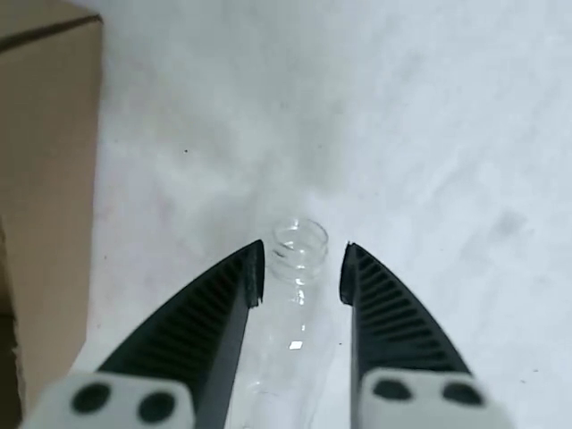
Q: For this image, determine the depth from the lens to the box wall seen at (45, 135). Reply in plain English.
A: The distance between the lens and the box wall seen at (45, 135) is 0.10 m.
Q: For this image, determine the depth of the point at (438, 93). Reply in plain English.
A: The distance between the lens and the point at (438, 93) is 0.12 m.
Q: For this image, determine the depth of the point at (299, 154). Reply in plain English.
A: The distance between the lens and the point at (299, 154) is 0.14 m.
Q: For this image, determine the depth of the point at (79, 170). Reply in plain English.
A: The distance between the lens and the point at (79, 170) is 0.13 m.
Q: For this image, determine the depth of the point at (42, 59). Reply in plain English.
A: The distance between the lens and the point at (42, 59) is 0.09 m.
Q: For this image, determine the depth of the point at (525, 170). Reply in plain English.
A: The distance between the lens and the point at (525, 170) is 0.13 m.
